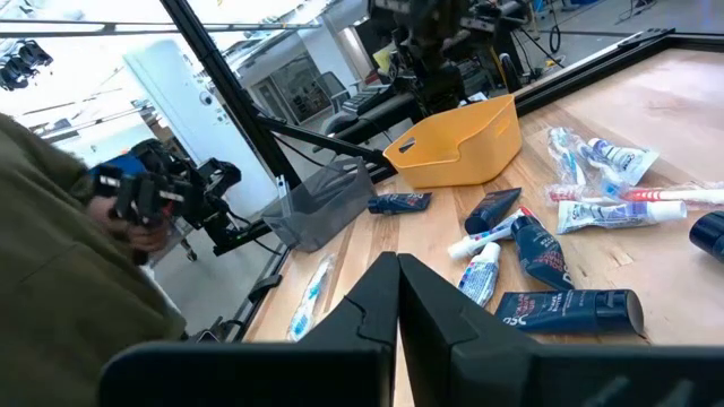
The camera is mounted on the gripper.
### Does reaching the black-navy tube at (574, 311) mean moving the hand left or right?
The black-navy tube at (574, 311)? right.

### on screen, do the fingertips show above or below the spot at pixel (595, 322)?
The fingertips appear above the spot at pixel (595, 322) in the photo.

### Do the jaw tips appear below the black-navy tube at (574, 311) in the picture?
No.

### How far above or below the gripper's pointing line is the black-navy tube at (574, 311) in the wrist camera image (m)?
Should be 0.101 m down.

